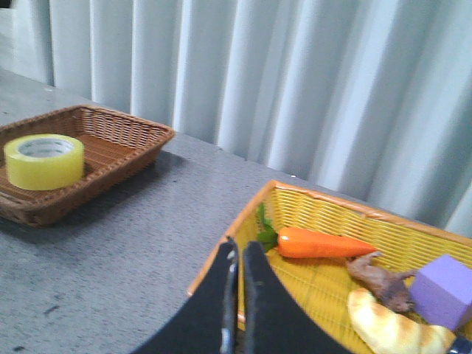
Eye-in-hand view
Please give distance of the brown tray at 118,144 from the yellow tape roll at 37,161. roughly 21 centimeters
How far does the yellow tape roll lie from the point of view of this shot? roughly 53 centimeters
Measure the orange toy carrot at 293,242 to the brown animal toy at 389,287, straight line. roughly 13 centimeters
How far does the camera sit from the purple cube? roughly 41 centimeters
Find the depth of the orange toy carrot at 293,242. roughly 49 centimeters
